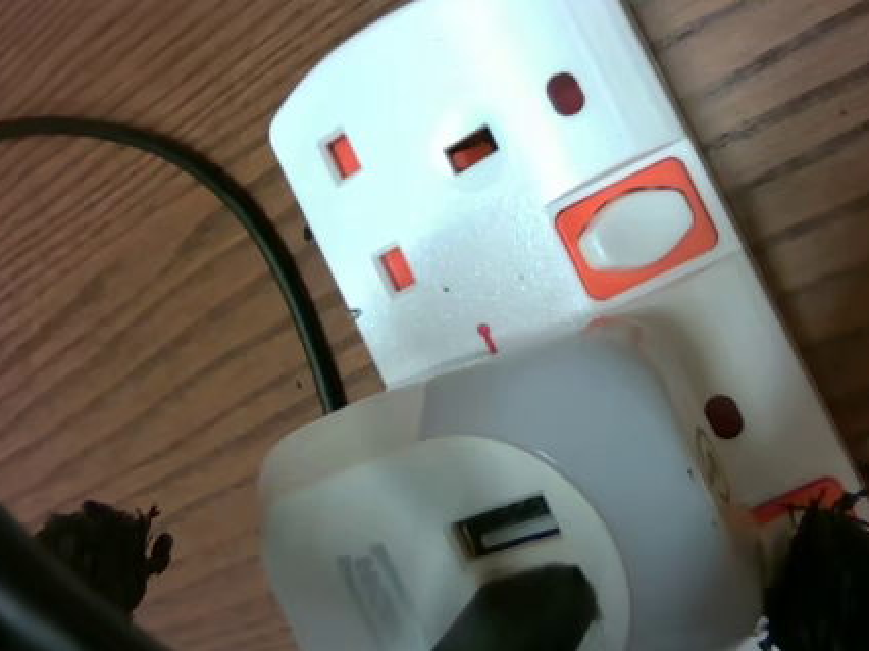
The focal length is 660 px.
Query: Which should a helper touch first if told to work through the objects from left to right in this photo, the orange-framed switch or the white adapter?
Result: The white adapter.
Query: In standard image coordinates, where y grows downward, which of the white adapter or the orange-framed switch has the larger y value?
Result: The white adapter.
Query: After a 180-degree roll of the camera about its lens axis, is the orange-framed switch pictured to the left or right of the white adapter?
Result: Left.
